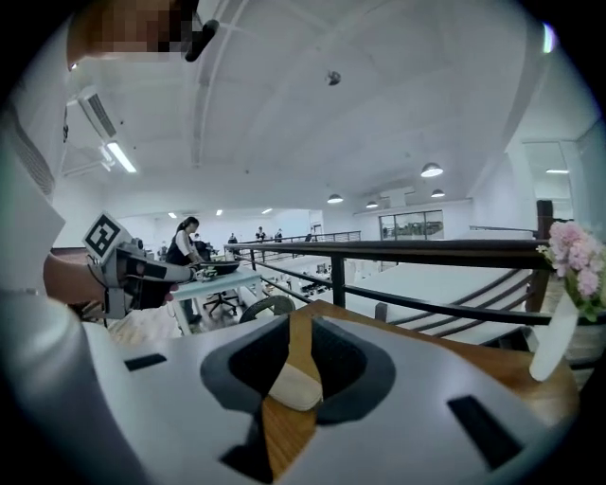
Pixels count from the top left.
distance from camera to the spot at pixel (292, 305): 0.82 metres
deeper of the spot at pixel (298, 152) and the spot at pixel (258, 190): the spot at pixel (258, 190)
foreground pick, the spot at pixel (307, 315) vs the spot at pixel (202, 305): the spot at pixel (307, 315)
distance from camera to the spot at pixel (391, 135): 2.56 metres
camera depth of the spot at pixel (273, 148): 3.10 metres
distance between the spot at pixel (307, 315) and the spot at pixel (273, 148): 3.76 metres
